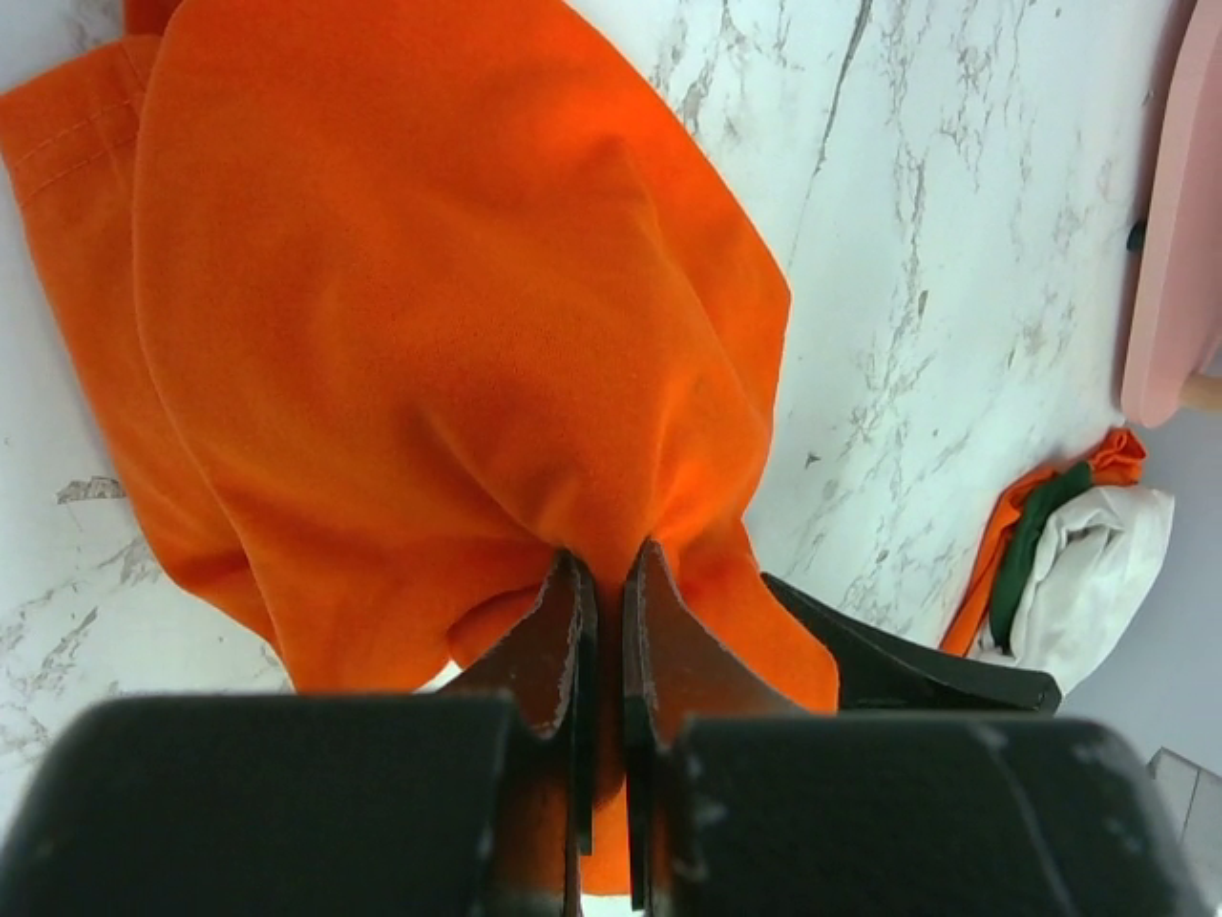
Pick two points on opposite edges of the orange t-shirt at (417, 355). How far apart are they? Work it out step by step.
Actual size ≈ 19.3 cm
Opposite edges: (71, 355), (781, 355)
Apparent size = 781 - 71 = 710 px
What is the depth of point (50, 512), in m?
0.180
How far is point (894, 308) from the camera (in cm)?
36.9
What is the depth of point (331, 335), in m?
0.143
